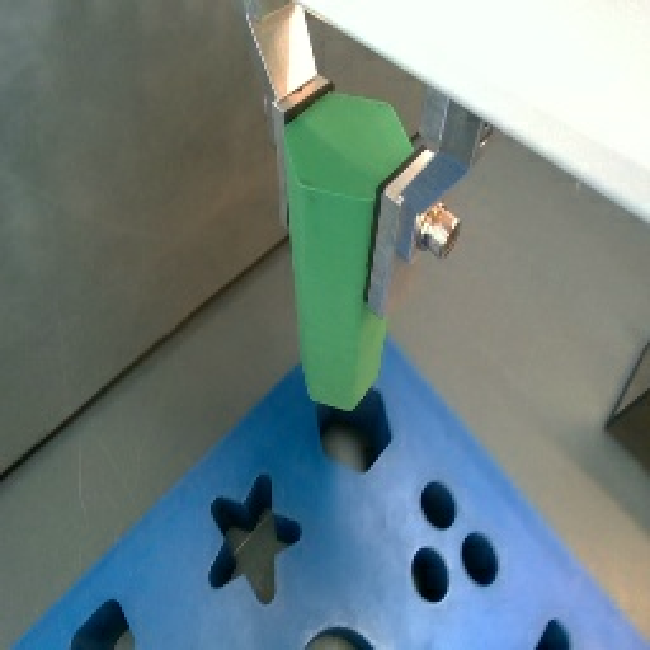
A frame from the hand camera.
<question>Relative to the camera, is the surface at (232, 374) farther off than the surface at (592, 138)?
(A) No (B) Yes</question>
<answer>B</answer>
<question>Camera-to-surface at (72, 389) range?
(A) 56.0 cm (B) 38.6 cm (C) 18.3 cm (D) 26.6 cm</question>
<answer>D</answer>
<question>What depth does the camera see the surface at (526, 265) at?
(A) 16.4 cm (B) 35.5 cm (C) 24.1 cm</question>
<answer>B</answer>
